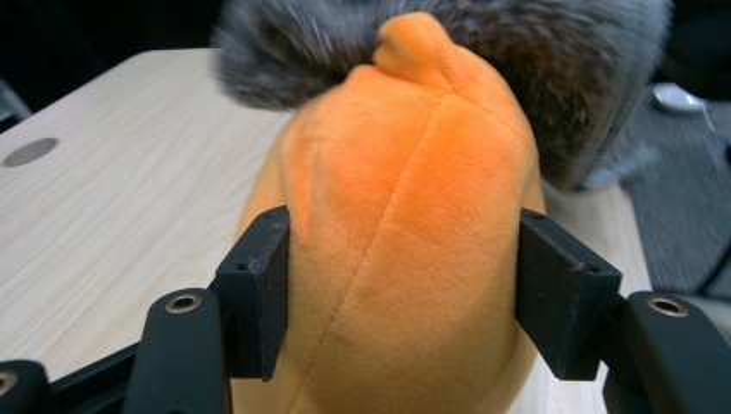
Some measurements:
how far away is the cloth at (535, 52) from the camera in this shot
In cm, please.
Answer: 12.7
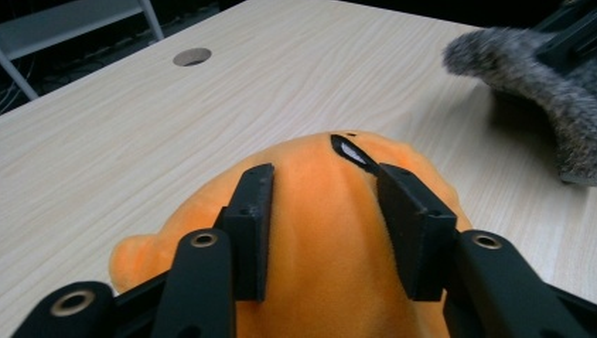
how far away is point (508, 177) from the camera in this shot
In cm, please.
Answer: 22.4
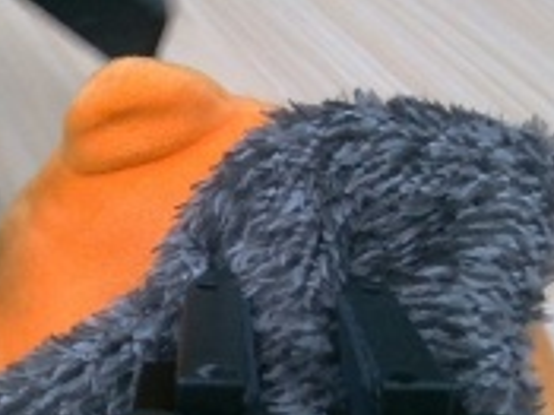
how far away is point (470, 80) from the camera in this shot
In cm, please.
Answer: 33.4
